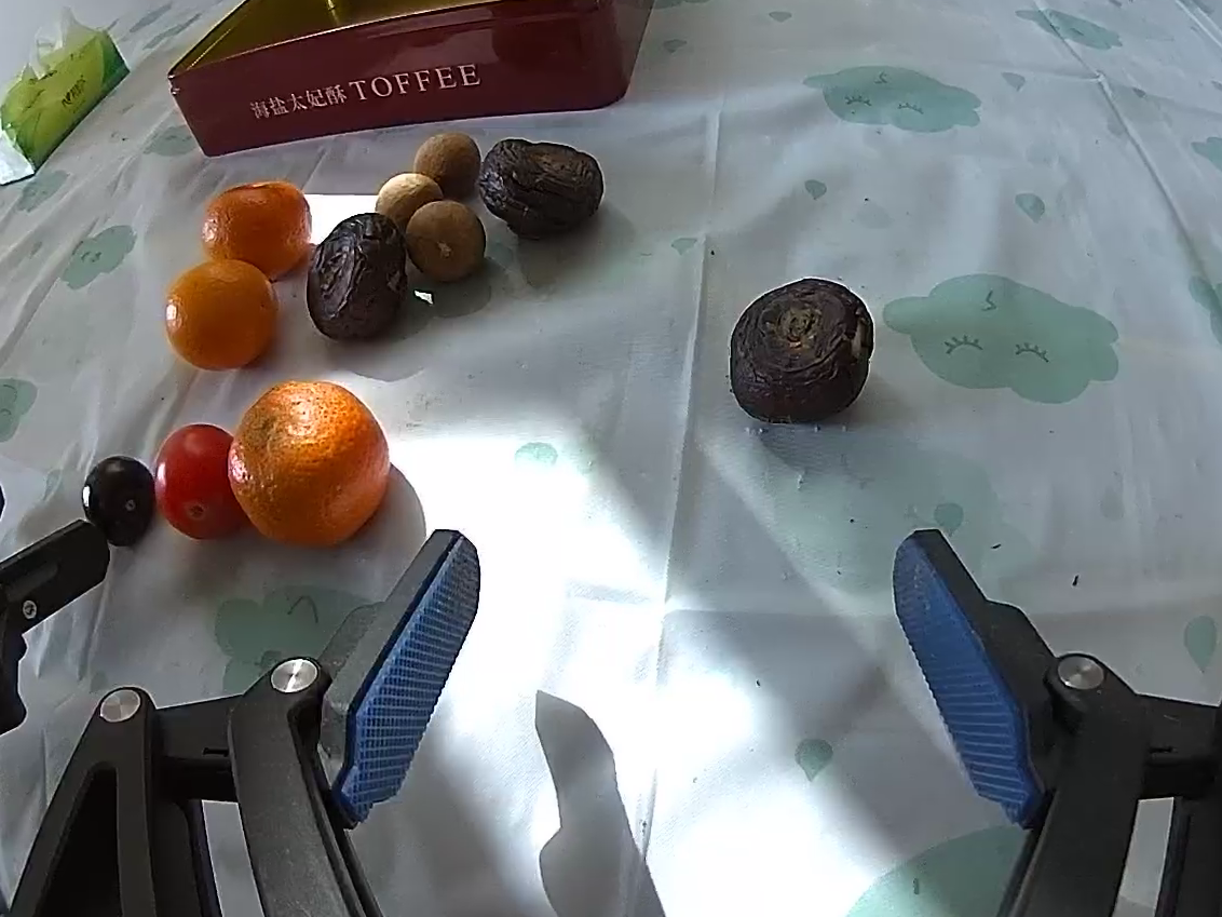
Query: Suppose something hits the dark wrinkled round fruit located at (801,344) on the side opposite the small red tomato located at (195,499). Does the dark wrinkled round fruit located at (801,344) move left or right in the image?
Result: Left
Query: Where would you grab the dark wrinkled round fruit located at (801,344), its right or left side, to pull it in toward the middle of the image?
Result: Left
